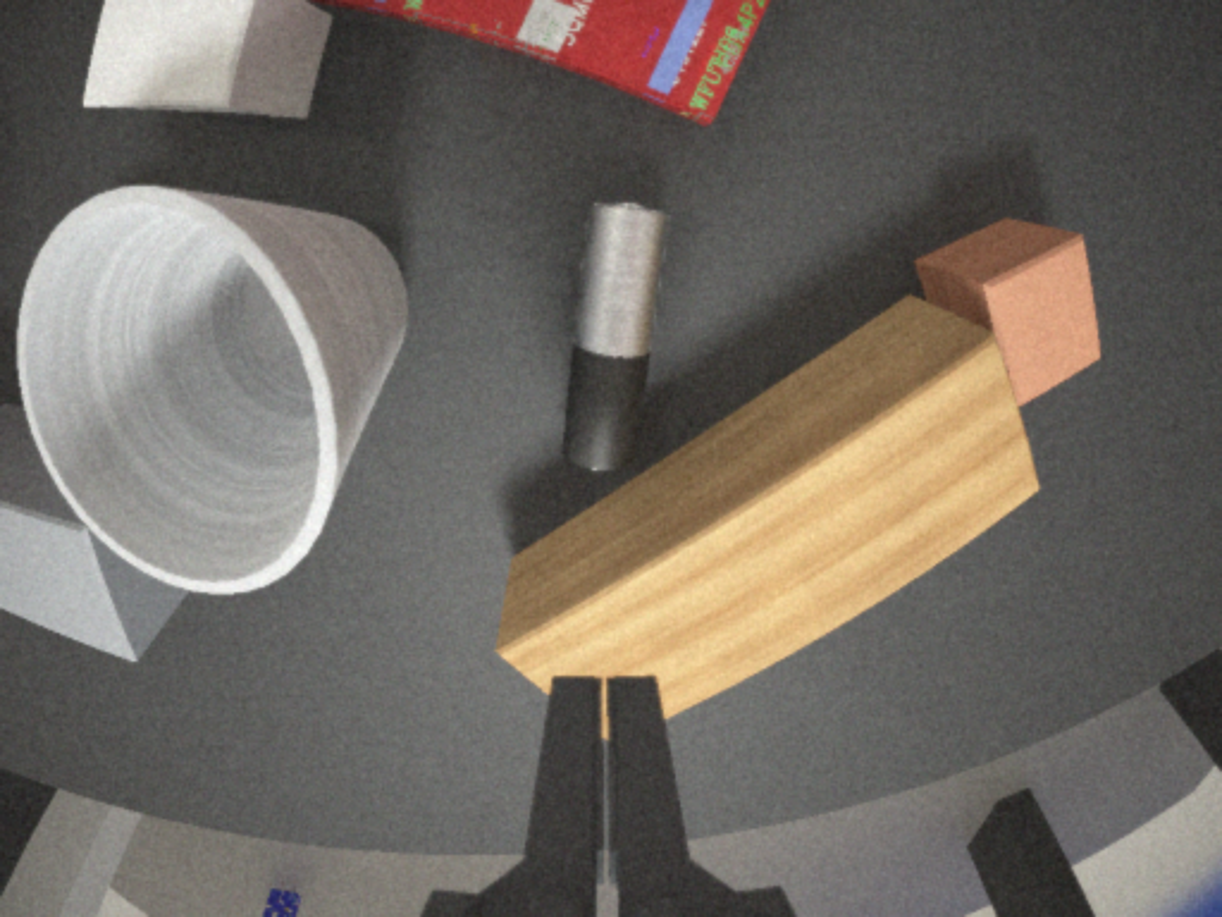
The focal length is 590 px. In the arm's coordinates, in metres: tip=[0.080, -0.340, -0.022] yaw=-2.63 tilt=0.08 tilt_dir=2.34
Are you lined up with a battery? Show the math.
Battery: at (614, 333)
Where the gripper would land: (601, 600)
Offset right in the image ≈ 0.005 m
Offset up in the image ≈ 0.062 m
Image right, in the arm's axes = (cos(yaw), sin(yaw)) = (cos(-2.63), sin(-2.63)) = (-0.872, -0.490)
Image up, in the arm's axes = (-sin(yaw), cos(yaw)) = (0.490, -0.872)
Move = offset right × image right + offset up × image up = 0.005 × (-0.872, -0.490) + 0.062 × (0.490, -0.872) = (0.026, -0.057) m
Goal = tip + move = (0.080, -0.340) + (0.026, -0.057) = (0.106, -0.397) m
Distance to move = √(0.026² + (-0.057)²) = 0.063 m
Lined up (within 0.02 m)? 0.063 ≥ 0.02, so no
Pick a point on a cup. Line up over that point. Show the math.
Cup: at (206, 373)
Where the gripper would land: (601, 600)
Offset right in the image ≈ -0.109 m
Offset up in the image ≈ 0.060 m
Image right, in the arm's axes = (cos(yaw), sin(yaw)) = (cos(-2.63), sin(-2.63)) = (-0.872, -0.490)
Image up, in the arm's axes = (-sin(yaw), cos(yaw)) = (0.490, -0.872)
Move = offset right × image right + offset up × image up = -0.109 × (-0.872, -0.490) + 0.060 × (0.490, -0.872) = (0.124, 0.001) m
Goal = tip + move = (0.080, -0.340) + (0.124, 0.001) = (0.204, -0.339) m
Distance to move = √(0.124² + 0.001²) = 0.124 m
Lined up already (within 0.02 m)? 0.124 ≥ 0.02, so no
